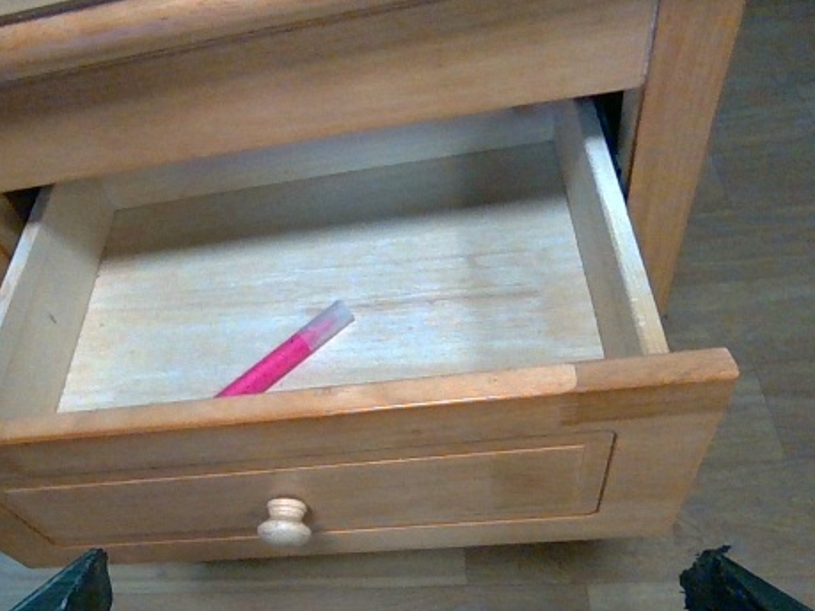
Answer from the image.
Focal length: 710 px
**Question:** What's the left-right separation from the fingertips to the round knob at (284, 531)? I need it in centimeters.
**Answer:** Left by 2.8 centimeters.

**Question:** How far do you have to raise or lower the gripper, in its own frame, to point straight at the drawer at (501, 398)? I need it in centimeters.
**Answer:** Down by 5.6 centimeters.

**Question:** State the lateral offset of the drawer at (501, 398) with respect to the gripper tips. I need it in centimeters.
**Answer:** Right by 5.5 centimeters.

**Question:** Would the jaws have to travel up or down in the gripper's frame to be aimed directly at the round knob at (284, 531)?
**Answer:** Down.

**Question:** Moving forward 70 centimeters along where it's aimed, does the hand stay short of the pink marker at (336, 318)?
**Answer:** No.

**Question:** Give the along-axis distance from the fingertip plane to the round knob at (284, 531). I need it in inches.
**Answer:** 6.8 inches.

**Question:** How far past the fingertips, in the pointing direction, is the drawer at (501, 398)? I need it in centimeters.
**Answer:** 14.9 centimeters.

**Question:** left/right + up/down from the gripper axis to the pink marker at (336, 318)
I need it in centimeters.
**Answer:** Left by 0.4 centimeters and down by 10.0 centimeters.

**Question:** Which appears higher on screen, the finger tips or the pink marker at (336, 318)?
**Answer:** The pink marker at (336, 318).

